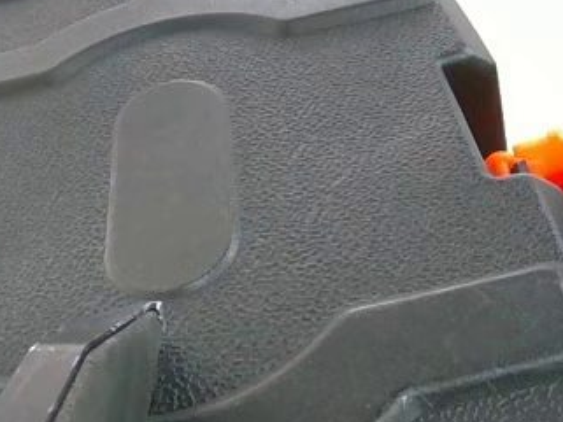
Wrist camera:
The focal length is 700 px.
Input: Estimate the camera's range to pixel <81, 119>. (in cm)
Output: 14.4 cm
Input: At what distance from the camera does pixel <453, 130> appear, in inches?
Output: 4.8 in
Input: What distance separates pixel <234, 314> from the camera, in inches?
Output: 4.2 in
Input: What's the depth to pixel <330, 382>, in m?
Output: 0.093 m
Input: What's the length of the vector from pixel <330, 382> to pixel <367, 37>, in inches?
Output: 3.1 in
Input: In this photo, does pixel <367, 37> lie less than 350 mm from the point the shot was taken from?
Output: Yes
